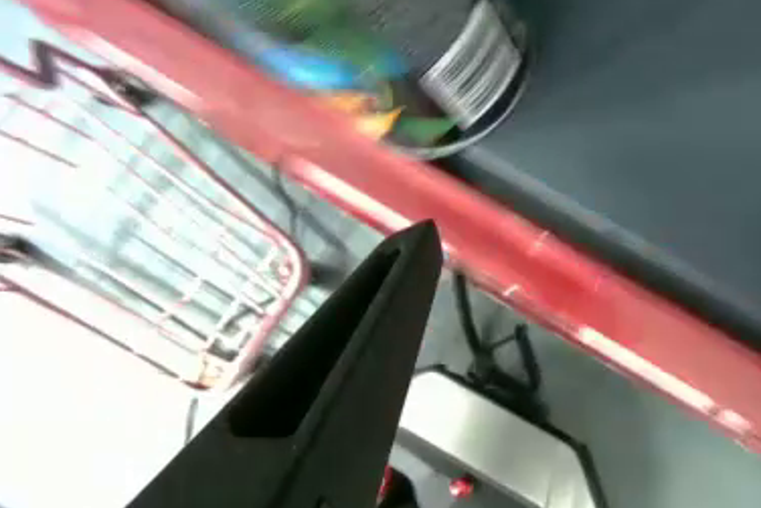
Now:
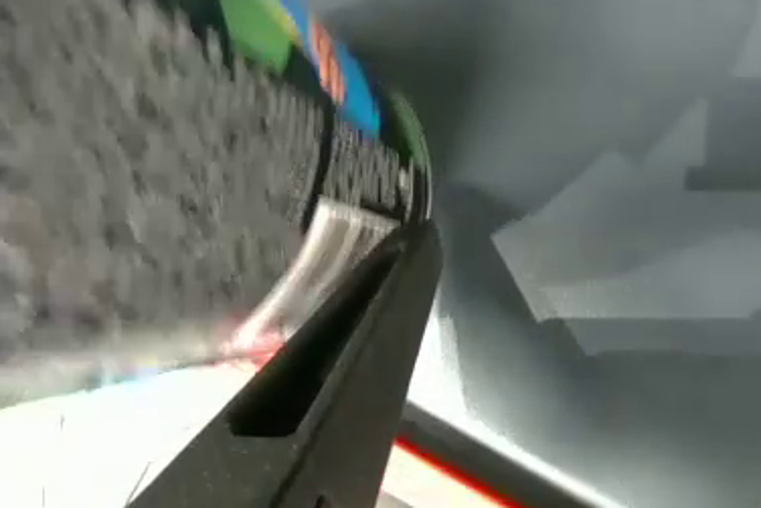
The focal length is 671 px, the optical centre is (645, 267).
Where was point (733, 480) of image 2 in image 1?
[715, 230]
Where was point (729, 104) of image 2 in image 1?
out of view
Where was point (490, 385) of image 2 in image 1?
[547, 166]
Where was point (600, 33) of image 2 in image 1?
out of view
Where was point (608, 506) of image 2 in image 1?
[626, 246]
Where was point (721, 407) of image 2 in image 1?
[706, 181]
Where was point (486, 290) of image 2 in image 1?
[546, 106]
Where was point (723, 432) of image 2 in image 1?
[708, 198]
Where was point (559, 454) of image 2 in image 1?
[593, 211]
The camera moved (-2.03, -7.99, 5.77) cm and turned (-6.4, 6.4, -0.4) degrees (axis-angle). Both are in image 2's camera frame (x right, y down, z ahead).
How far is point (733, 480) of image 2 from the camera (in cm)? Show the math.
Match in image 1: (715, 230)
Lens distortion: small
Without the rotation = (715, 230) rotated by (6.4, -6.4, 0.4) degrees = (641, 155)
Shift in y = 155 - 480 = -325 px
Pixels from centre = 155 - 267 = -112 px
Depth = (focal length * move down - pixels from centre * move ahead) / shift = (671 * (-7.99) - (-112) * 5.77) / (-325) = (-5361.29 - (-646.24)) / (-325) = -4715.05 / (-325) = 14.5 cm
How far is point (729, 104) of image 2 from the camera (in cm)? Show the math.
Match in image 1: out of view, so can't triangulate
Depth ~ 15.2 cm
